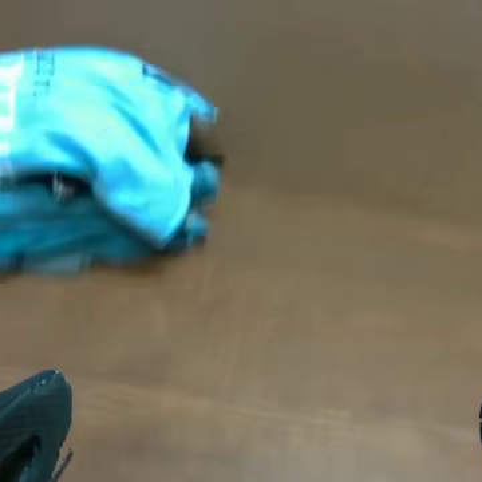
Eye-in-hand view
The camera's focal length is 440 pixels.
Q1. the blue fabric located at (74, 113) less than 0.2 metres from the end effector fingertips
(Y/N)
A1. N

